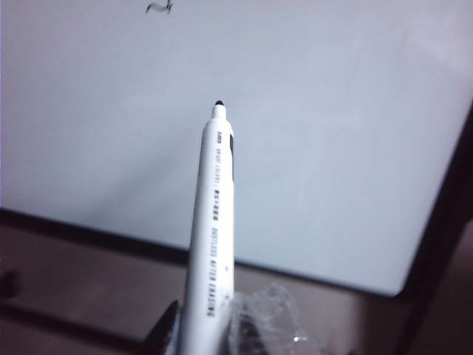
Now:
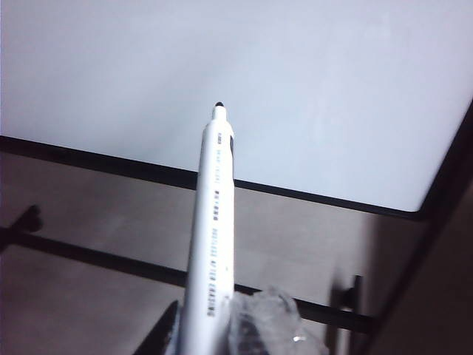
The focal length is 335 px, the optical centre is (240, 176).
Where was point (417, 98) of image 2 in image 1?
[393, 187]
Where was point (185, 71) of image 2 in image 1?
[179, 153]
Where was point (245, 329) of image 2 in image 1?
on the gripper
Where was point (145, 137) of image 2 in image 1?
[136, 210]
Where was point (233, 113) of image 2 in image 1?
hidden
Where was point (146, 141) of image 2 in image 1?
[136, 214]
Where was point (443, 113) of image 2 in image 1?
[417, 201]
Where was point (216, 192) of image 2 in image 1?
moved
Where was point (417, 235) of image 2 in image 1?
[402, 317]
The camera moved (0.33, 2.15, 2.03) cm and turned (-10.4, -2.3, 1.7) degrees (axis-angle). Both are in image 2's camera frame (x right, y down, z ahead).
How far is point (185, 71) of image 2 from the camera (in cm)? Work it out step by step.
Same point in image 1: (179, 153)
Lens distortion: small
Corrected for the turn = (179, 153) rotated by (10.4, 2.3, -1.7) degrees = (190, 92)
Disparity in y = 92 − 71 = 21 px
Pixels from centre = 92 − 176 = -84 px
Depth = (focal length × move down − pixels from centre × move ahead) / disparity = (335 × 2.15 − (-84) × 2.03) / 21 = (720.25 − (-170.52)) / 21 = 890.77 / 21 = 42.4 cm
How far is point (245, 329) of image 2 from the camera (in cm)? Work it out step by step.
Same point in image 1: it moves with the camera, so can't triangulate
Estimated depth ≈ 8.4 cm
